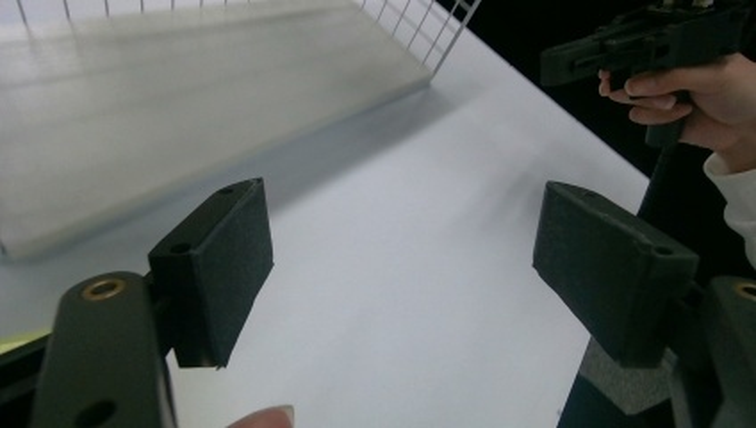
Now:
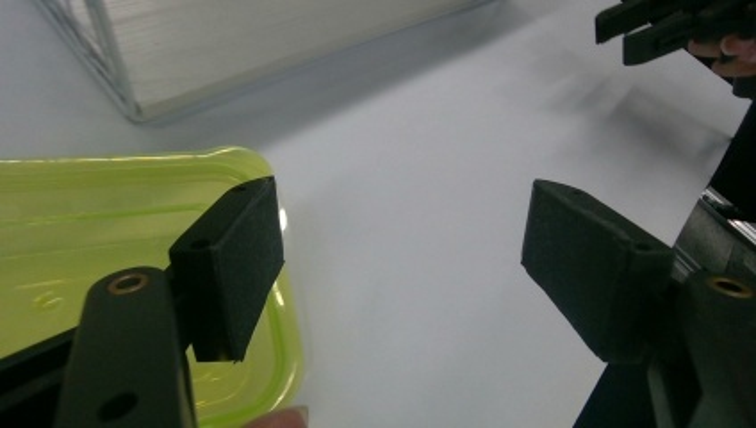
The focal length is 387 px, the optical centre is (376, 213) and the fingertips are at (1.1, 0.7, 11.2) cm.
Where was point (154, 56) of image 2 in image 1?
[32, 183]
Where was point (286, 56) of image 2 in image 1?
[196, 169]
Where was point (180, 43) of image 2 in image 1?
[68, 165]
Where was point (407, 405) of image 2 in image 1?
out of view
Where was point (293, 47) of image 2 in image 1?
[206, 158]
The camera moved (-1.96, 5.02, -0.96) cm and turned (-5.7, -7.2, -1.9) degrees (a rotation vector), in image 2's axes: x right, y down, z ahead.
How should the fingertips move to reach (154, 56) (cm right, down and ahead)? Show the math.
Match in image 1: (32, 183)
Lens distortion: small
With the camera's turn undone = (32, 183) rotated by (5.7, 7.2, 1.9) degrees = (109, 139)
Parallax in y = 139 - 56 = 83 px
Pixels from centre = 139 - 213 = -74 px
Depth = (focal length · move down - pixels from centre · move ahead) / parallax = (387 · 5.02 - (-74) · (-0.96)) / 83 = (1942.74 - 71.04) / 83 = 1871.7 / 83 = 22.6 cm
Right of the camera = (x - centre x) · depth / focal length = (154 - 376) · 22.6 / 387 = -13.0 cm
Down from the camera = (y - centre y) · depth / focal length = (56 - 213) · 22.6 / 387 = -9.2 cm
From the fingertips = (right, down, depth) - fingertips = (-13.0, -9.2, 22.6) - (1.1, 0.7, 11.2) = (-14.1, -9.9, 11.4) cm
Would the fingertips close on that exact spot? no
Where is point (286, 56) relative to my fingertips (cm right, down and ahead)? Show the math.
Match in image 1: (196, 169)
Lens distortion: small
With the camera's turn undone = (196, 169) rotated by (5.7, 7.2, 1.9) degrees = (252, 127)
Parallax in y = 127 - 56 = 71 px
Pixels from centre = 127 - 213 = -86 px
Depth = (focal length · move down - pixels from centre · move ahead) / parallax = (387 · 5.02 - (-86) · (-0.96)) / 71 = (1942.74 - 82.56) / 71 = 1860.18 / 71 = 26.2 cm
Right of the camera = (x - centre x) · depth / focal length = (286 - 376) · 26.2 / 387 = -6.1 cm
Down from the camera = (y - centre y) · depth / focal length = (56 - 213) · 26.2 / 387 = -10.6 cm
From the fingertips = (right, down, depth) - fingertips = (-6.1, -10.6, 26.2) - (1.1, 0.7, 11.2) = (-7.2, -11.3, 15.0) cm
Would the fingertips close on that exact spot? no
